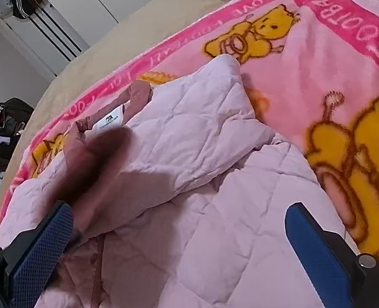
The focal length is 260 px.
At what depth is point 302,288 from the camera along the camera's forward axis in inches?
6.39

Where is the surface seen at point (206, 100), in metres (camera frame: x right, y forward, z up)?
(0.022, 0.334, 0.068)

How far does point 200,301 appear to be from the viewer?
0.667 ft

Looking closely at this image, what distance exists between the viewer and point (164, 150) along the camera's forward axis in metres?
0.32

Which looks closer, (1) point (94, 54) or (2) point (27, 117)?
(1) point (94, 54)

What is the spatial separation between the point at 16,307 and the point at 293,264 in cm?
18.3

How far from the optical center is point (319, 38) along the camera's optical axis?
0.35 meters

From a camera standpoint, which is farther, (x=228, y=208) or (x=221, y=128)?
(x=221, y=128)

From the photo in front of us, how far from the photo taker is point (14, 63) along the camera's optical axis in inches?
104.81

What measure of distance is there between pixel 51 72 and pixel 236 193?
368.0 cm

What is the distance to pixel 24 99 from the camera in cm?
263.7

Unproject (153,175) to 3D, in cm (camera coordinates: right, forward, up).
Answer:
(-4.1, 30.5, -2.5)

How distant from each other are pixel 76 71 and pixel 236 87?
4.051 feet

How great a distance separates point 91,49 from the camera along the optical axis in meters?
1.48

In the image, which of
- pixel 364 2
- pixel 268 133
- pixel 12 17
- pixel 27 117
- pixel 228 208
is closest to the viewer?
pixel 228 208

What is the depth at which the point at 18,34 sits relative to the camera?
2664mm

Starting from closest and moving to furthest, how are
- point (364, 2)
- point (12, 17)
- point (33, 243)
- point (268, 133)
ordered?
point (33, 243) < point (268, 133) < point (364, 2) < point (12, 17)

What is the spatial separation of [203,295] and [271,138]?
17.8 cm

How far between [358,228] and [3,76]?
3348 mm

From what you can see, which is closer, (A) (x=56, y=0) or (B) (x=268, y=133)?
(B) (x=268, y=133)

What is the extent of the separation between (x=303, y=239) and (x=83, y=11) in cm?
278.9

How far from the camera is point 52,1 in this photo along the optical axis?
2.04 m

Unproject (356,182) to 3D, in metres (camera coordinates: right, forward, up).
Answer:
(0.158, 0.212, -0.030)
